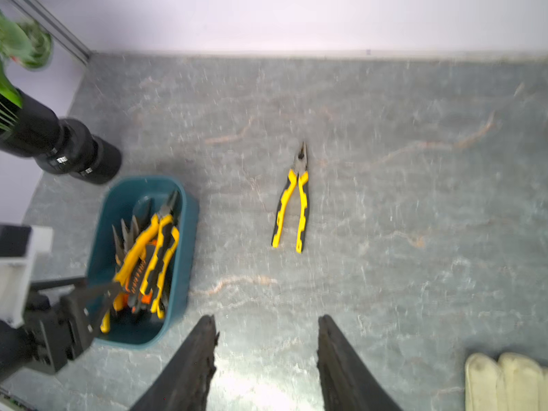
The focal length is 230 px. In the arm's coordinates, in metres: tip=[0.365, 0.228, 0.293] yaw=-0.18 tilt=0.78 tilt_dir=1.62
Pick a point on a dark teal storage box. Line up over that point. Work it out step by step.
Dark teal storage box: pixel (130, 194)
Spot straight below the gripper: (302, 290)
Gap right in the image ≈ -0.307 m
Gap up in the image ≈ 0.150 m
Image right, in the arm's axes = (cos(yaw), sin(yaw)) = (cos(-0.18), sin(-0.18)) = (0.984, -0.179)
Image up, in the arm's axes = (-sin(yaw), cos(yaw)) = (0.179, 0.984)
Move = gap right * image right + gap up * image up = -0.307 * (0.984, -0.179) + 0.150 * (0.179, 0.984) = (-0.275, 0.203) m
Goal = tip + move = (0.365, 0.228) + (-0.275, 0.203) = (0.090, 0.431) m
Distance to move = sqrt((-0.275)^2 + 0.203^2) = 0.342 m
Lined up to begin with (within 0.02 m)? 0.342 >= 0.02, so no
